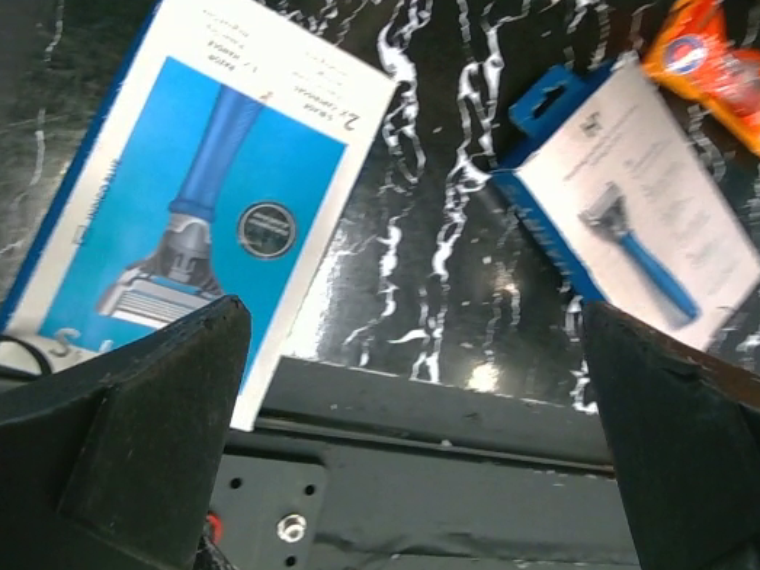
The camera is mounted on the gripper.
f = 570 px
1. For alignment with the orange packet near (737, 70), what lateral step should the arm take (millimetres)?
right by 211 millimetres
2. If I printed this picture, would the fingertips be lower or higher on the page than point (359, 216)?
lower
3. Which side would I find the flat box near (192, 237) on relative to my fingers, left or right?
left
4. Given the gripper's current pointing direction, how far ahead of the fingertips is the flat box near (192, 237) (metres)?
0.087 metres
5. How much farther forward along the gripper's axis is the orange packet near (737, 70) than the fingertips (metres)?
0.255 metres
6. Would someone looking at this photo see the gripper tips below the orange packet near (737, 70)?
yes
